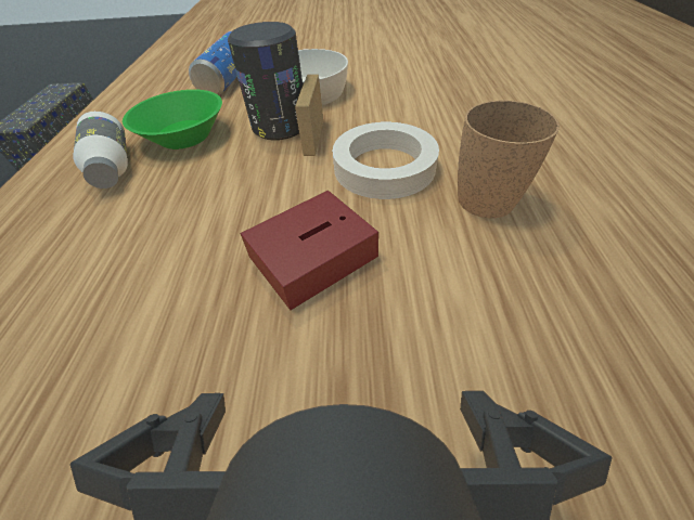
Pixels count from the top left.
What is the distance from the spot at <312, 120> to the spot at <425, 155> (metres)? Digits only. 0.132
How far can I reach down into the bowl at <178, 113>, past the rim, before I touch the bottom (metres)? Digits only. 0.029
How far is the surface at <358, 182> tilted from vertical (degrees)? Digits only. 0
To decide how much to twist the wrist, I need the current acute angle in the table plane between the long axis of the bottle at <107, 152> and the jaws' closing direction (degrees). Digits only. 65
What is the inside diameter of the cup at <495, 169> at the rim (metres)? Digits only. 0.068
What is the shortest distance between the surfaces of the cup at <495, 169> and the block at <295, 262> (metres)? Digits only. 0.097
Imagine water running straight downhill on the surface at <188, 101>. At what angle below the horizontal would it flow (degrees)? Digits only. 51
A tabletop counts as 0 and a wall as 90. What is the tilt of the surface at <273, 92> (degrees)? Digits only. 90
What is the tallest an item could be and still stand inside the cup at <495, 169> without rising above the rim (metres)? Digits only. 0.077
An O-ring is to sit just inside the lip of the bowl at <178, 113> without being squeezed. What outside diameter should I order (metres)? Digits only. 0.110
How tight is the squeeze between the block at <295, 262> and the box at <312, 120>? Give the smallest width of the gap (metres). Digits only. 0.107
